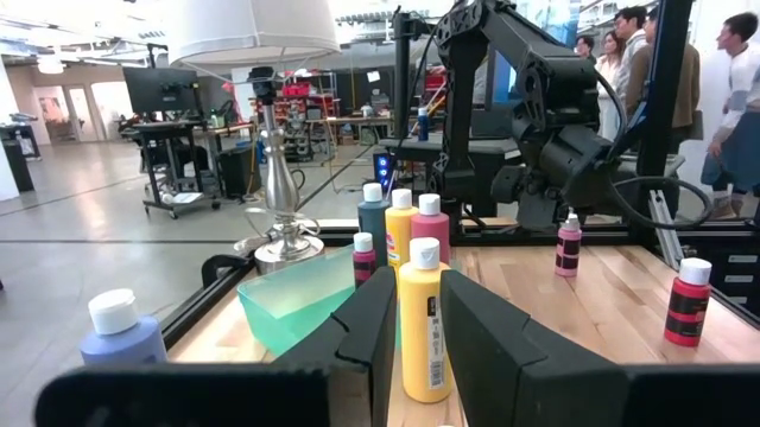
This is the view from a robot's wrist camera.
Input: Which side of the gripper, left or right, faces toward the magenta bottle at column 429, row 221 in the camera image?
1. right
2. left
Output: 1
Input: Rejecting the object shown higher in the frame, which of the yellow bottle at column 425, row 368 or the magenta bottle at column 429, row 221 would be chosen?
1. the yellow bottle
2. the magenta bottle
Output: 1
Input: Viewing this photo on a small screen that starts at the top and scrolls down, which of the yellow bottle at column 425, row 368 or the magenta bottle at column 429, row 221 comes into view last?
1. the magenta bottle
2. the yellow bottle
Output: 2
